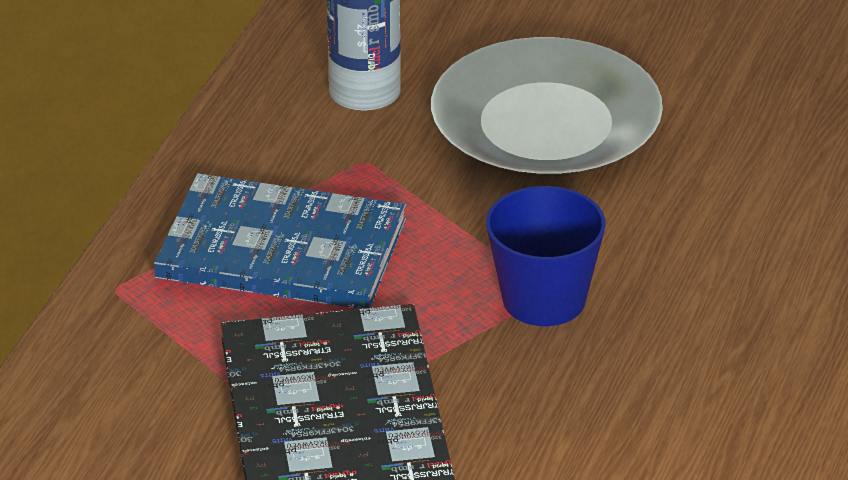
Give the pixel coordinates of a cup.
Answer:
(545, 252)

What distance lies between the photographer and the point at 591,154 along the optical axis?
3112mm

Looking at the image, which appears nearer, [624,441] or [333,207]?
[624,441]

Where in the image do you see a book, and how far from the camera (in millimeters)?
(281, 241), 3011 millimeters

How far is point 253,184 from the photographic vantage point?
307.0 cm

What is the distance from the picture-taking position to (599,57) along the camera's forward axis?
3.20 meters

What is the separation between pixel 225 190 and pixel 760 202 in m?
0.43

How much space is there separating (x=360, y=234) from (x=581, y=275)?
0.20 meters

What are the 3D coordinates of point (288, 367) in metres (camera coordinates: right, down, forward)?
(-0.102, 0.096, 2.889)

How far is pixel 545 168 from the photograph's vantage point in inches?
121.36

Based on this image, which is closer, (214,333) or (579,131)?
(214,333)

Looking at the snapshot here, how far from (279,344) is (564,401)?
22.1 cm

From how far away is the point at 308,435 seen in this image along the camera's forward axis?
2.83 m

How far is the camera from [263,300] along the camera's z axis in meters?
2.98

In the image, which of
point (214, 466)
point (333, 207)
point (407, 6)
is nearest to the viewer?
point (214, 466)

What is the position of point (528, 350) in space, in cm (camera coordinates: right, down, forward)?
(8.0, 8.4, 292.9)

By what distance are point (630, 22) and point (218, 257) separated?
0.48 m

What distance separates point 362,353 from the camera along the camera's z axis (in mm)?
2901

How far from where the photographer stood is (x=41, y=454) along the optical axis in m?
2.84
